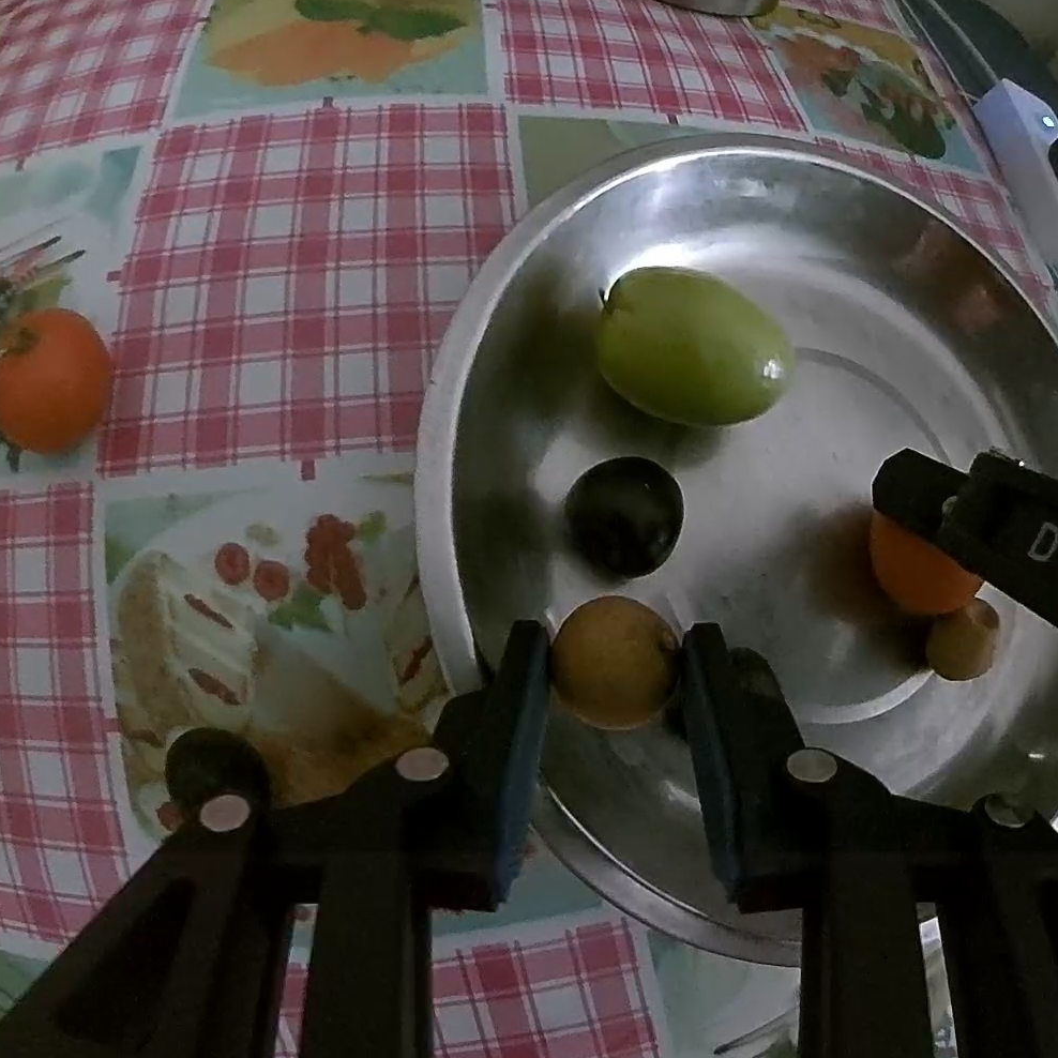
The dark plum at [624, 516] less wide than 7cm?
yes
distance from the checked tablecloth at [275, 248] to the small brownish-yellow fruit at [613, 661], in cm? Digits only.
14.5
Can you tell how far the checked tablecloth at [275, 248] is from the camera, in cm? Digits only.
16.2
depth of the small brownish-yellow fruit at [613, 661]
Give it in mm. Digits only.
108
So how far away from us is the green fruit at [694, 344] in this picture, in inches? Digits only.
5.9
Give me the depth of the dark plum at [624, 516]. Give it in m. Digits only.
0.146
